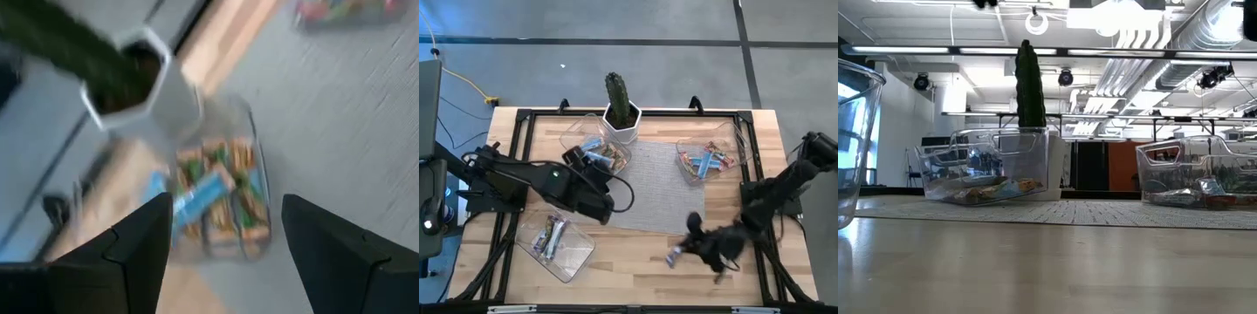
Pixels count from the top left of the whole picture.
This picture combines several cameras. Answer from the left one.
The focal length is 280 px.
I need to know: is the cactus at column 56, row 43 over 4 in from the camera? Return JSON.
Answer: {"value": true}
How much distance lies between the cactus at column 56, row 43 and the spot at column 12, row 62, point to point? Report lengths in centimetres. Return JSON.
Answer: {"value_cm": 300.0}
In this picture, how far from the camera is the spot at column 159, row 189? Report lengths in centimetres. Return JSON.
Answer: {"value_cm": 43.9}
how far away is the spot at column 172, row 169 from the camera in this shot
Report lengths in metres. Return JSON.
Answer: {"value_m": 0.472}
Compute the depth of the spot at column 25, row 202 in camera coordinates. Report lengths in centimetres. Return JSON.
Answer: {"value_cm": 207.3}
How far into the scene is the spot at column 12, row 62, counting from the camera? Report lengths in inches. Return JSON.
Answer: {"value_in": 102.7}
